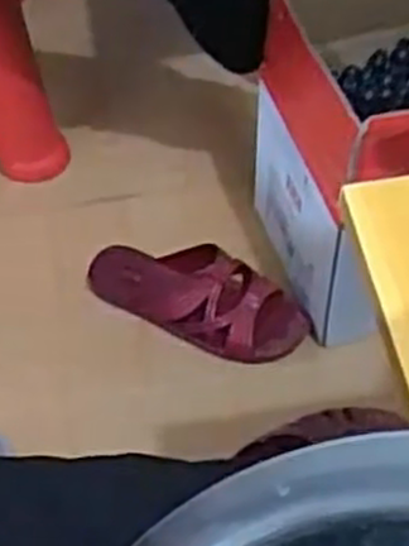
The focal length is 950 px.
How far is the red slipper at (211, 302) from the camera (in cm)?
98.0
